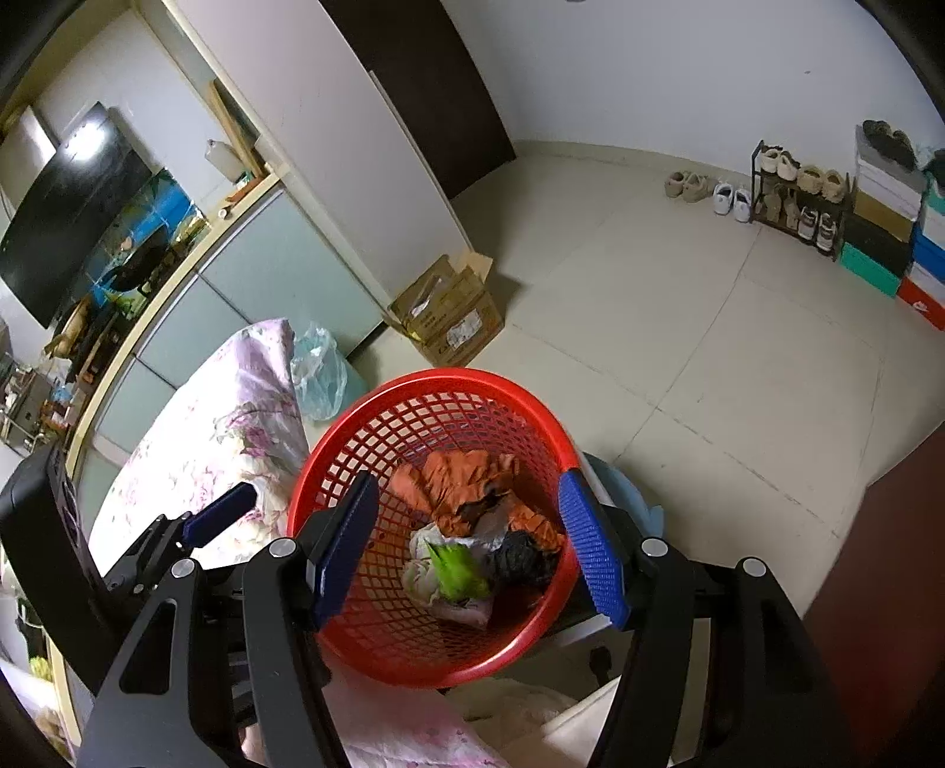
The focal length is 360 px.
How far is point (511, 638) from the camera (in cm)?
14.2
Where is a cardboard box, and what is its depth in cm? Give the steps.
Position in the image: (447, 313)
Edge pixels: (415, 347), (487, 275)
Apparent size = √((487 - 415)² + (347 - 275)²) = 102 px
Physical size ≈ 30.0 cm
Depth = focal length × physical size / apparent size = 360 × 30.0 / 102 = 105.9 cm
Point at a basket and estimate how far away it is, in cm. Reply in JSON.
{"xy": [444, 409], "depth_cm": 27.2}
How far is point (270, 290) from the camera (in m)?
1.05
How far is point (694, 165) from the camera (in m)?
1.19
